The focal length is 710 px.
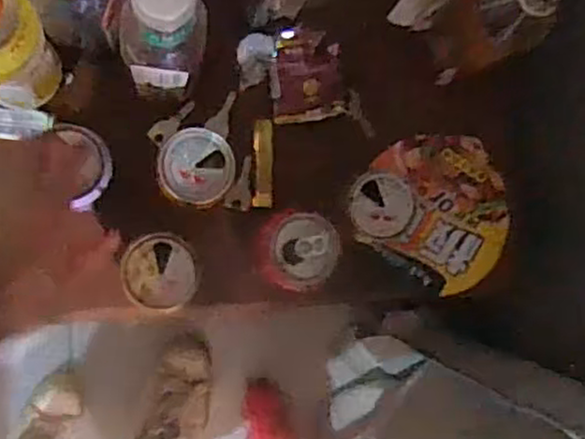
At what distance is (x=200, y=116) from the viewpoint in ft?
2.128

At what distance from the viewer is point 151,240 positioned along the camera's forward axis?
1.803ft

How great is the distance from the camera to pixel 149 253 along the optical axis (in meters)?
0.546

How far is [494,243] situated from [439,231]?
0.056 metres

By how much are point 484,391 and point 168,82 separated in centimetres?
49.9

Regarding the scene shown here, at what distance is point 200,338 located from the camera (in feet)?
3.721

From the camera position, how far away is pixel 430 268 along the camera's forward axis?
0.676 metres

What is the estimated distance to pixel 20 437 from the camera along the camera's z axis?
3.500 feet

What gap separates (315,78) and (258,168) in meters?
0.096

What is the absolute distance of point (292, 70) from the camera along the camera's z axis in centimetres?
65.0

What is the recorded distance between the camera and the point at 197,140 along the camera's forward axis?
1.820ft

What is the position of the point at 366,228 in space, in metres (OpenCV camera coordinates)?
(0.060, 0.008, 0.589)

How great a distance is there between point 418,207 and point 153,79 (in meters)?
0.285

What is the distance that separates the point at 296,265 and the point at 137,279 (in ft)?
0.403

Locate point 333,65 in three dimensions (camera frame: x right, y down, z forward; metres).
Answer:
(0.037, -0.140, 0.646)

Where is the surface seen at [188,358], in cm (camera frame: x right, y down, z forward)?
(-16.7, 22.3, 113.3)

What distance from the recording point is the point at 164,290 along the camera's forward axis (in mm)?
546
